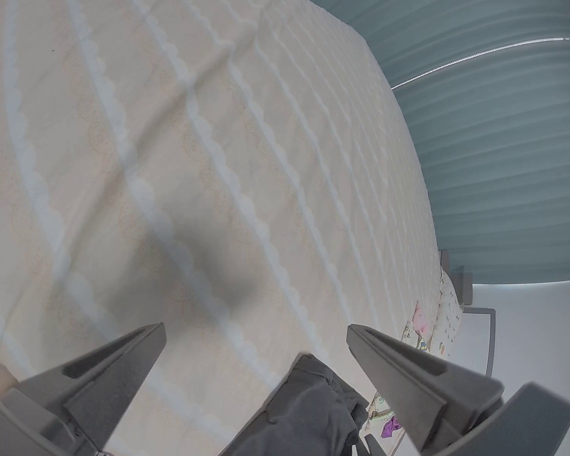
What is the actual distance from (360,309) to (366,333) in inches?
11.02

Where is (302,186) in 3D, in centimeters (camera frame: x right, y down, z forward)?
(2.2, -5.1, 24.4)

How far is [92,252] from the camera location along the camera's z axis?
9.3cm

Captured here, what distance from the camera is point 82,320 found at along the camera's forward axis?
82 millimetres

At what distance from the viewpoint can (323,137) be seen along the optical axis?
29.3cm

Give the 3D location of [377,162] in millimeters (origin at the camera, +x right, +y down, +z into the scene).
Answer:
(218, -151, 442)

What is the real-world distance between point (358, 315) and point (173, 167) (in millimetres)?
344

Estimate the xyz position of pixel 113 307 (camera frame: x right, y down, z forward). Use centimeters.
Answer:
(-11.5, 5.5, 9.9)

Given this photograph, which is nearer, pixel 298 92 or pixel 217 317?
pixel 217 317

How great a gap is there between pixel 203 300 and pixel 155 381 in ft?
0.258

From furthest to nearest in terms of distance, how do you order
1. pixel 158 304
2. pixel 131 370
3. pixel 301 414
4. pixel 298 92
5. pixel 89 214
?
pixel 298 92 → pixel 301 414 → pixel 158 304 → pixel 89 214 → pixel 131 370

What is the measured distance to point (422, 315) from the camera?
2.047ft

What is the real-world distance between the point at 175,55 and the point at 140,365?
0.251 m

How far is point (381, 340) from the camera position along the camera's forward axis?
7.2cm

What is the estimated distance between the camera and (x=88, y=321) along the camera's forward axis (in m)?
0.085

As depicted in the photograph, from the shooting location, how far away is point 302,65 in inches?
11.46

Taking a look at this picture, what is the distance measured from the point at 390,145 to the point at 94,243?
0.701 m

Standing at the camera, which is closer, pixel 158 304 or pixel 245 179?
pixel 158 304

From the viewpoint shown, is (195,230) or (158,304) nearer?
(158,304)

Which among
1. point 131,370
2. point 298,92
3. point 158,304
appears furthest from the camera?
point 298,92

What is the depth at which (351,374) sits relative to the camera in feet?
1.004

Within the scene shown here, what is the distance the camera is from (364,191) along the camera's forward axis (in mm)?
369

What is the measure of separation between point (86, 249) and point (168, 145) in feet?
0.330
